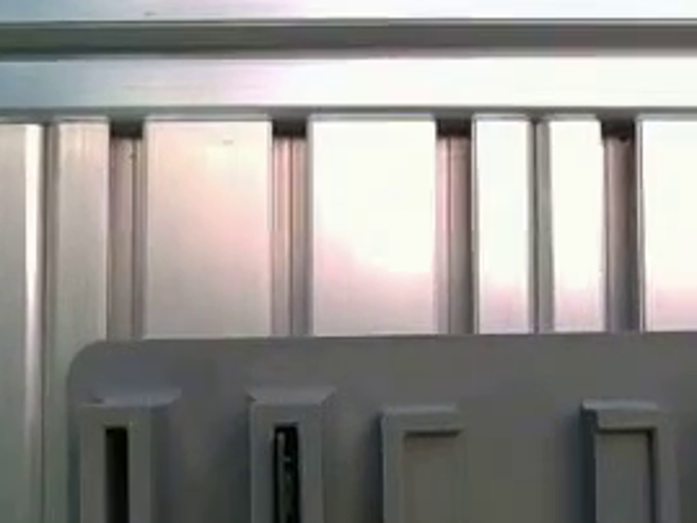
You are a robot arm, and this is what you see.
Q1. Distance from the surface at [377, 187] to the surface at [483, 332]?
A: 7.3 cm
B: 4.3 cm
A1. B

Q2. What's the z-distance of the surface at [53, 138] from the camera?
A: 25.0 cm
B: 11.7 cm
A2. A

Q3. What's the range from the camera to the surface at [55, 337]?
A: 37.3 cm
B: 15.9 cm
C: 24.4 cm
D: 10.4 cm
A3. C

